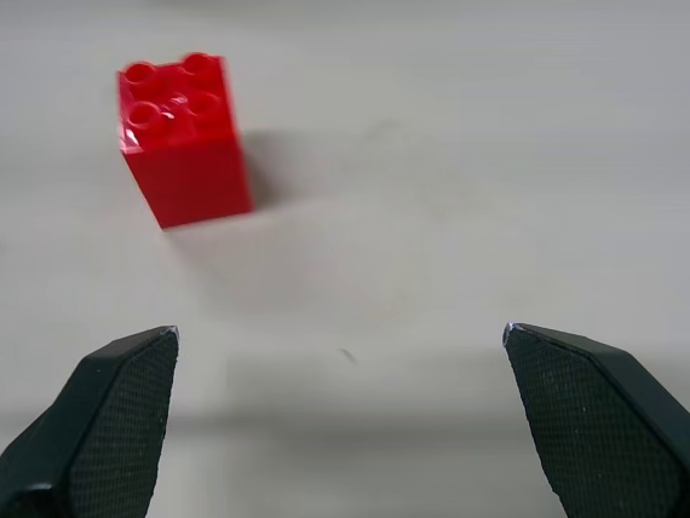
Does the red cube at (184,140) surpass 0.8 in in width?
Yes.
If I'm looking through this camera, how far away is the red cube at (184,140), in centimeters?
13.0 cm.
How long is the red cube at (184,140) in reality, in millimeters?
47 mm.
